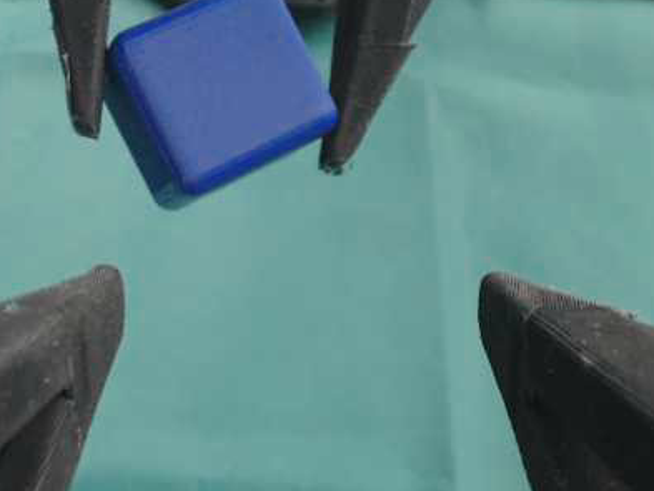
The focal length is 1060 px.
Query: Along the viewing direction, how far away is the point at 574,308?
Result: 141mm
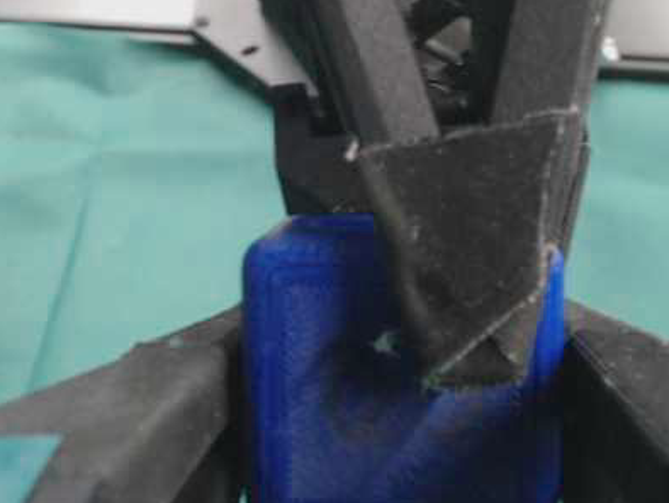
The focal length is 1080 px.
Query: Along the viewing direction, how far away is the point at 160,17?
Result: 675mm
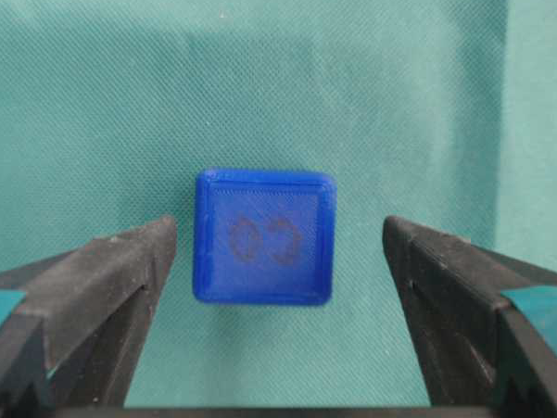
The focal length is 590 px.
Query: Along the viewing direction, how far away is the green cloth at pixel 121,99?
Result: 199mm
